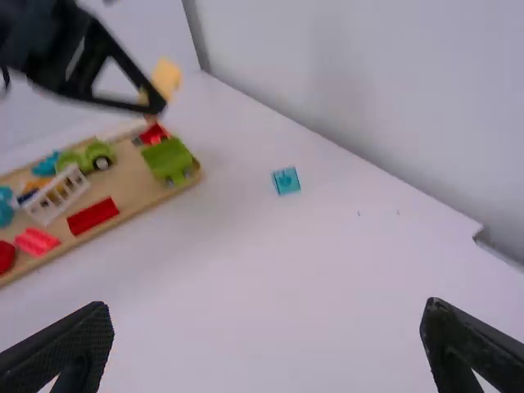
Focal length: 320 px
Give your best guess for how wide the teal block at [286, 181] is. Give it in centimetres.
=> Roughly 3.5 centimetres.
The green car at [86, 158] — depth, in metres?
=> Estimated at 0.540 metres.
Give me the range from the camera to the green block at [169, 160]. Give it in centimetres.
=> About 48.4 centimetres from the camera.
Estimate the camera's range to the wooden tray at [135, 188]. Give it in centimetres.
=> 50.2 centimetres, roughly.
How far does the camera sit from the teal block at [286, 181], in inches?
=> Its depth is about 17.8 inches.
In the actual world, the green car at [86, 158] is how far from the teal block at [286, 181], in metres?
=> It's about 0.347 metres.
